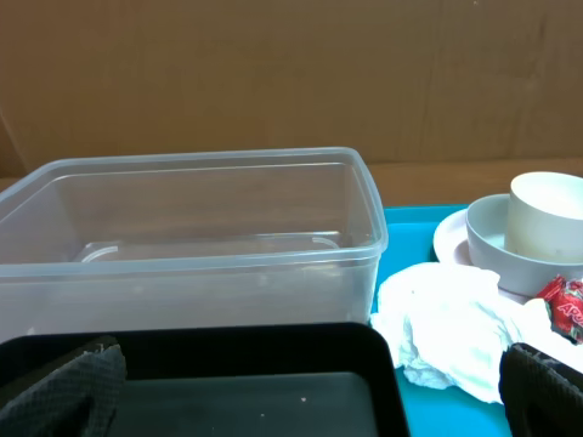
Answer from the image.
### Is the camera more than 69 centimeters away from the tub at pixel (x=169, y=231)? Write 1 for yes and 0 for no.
0

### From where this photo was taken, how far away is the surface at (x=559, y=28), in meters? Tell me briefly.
In this image, the depth of the surface at (x=559, y=28) is roughly 0.501 meters.

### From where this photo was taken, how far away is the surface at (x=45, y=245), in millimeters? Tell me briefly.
The z-distance from the camera to the surface at (x=45, y=245) is 397 millimeters.

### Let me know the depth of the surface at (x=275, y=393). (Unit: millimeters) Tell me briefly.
The surface at (x=275, y=393) has a depth from the camera of 273 millimeters.

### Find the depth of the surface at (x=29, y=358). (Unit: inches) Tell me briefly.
The surface at (x=29, y=358) sits 11.2 inches from the camera.

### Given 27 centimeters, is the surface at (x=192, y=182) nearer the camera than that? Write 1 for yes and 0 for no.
0

